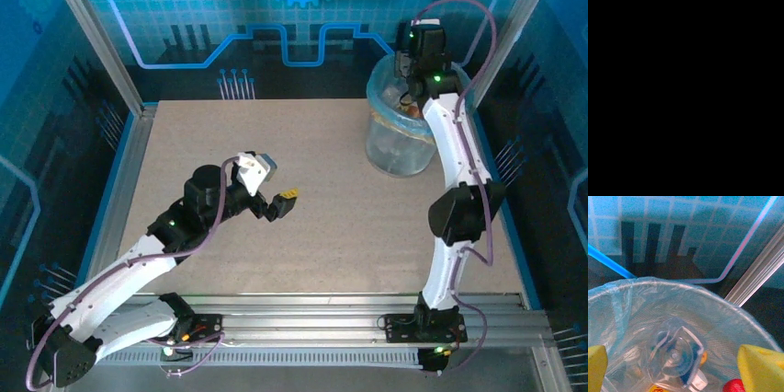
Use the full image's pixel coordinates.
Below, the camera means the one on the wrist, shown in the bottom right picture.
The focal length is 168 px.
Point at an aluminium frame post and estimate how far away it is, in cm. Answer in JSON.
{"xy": [763, 272], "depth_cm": 39.0}
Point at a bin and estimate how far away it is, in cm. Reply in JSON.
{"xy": [639, 284], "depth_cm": 19.7}
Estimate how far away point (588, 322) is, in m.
0.175
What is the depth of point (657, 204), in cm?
24.5
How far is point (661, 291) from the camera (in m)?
0.209
